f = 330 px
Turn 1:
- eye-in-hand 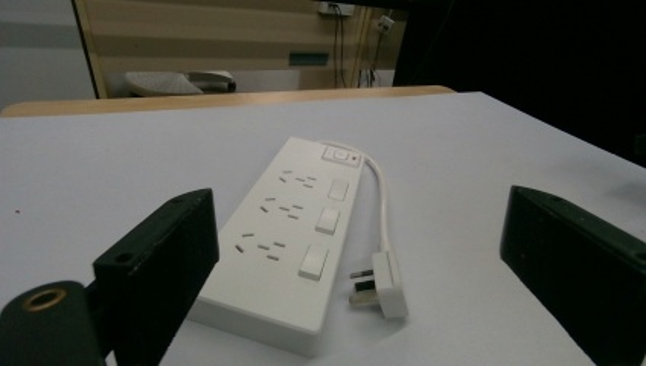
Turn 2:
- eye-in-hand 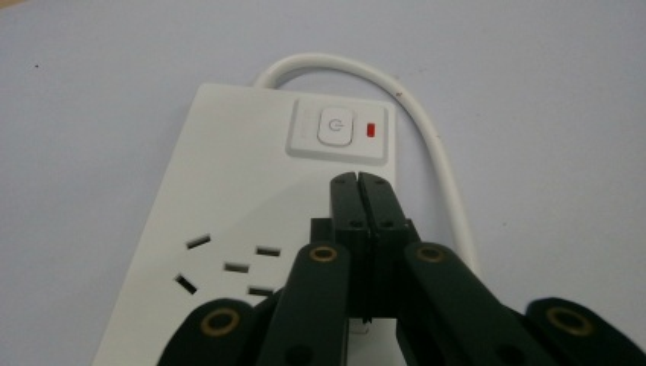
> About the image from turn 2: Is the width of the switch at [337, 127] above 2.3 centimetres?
Nope.
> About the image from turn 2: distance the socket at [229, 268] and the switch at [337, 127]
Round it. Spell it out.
Seven centimetres.
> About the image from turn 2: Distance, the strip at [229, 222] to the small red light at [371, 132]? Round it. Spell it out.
Six centimetres.
